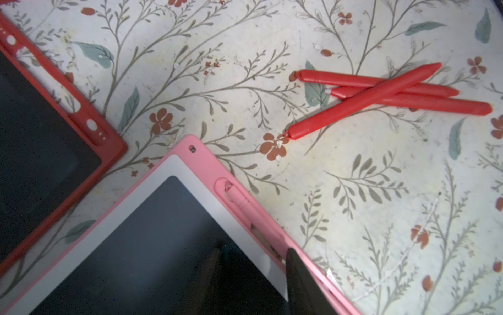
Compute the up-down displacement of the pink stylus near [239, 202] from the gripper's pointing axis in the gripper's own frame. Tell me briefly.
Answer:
1.8 centimeters up in the tool frame.
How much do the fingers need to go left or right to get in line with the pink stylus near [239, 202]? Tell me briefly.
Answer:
0.7 centimeters left, more or less.
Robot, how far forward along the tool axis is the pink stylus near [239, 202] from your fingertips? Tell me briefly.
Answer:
Approx. 2.0 centimeters.
